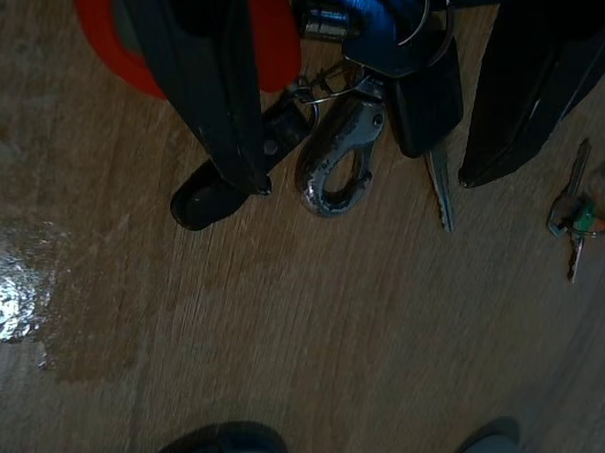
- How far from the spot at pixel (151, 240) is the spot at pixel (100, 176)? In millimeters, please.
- Around 22 mm
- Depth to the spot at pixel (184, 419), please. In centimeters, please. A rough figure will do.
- Around 15 cm
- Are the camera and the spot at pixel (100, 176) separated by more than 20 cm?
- No
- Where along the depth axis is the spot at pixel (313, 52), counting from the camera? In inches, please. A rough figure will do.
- Around 5 in
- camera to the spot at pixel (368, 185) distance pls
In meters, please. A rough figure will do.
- Around 0.16 m
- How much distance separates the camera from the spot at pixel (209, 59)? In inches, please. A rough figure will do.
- Around 3 in
